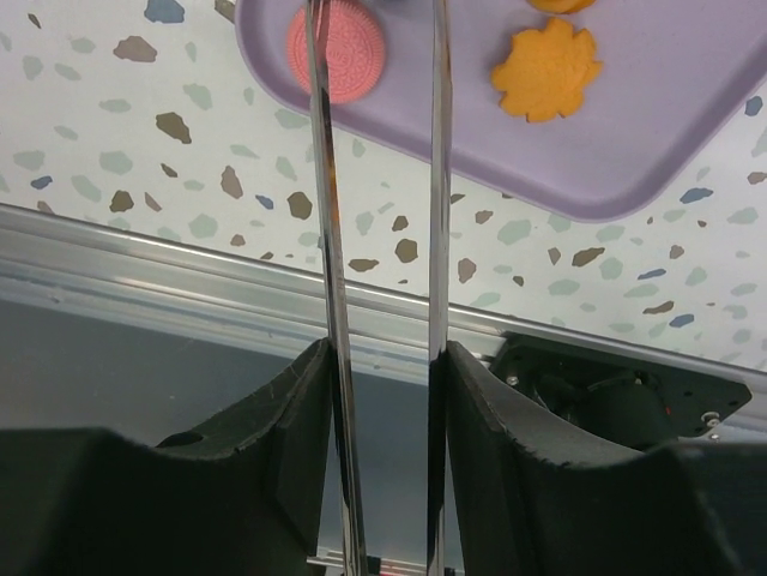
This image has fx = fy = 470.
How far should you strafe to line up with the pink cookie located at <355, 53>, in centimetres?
1.6 centimetres to the left
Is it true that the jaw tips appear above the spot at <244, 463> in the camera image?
yes
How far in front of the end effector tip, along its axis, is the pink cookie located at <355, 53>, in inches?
~5.4 inches
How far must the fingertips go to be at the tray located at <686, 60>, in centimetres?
~19.0 centimetres
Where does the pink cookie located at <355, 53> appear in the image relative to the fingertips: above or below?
above
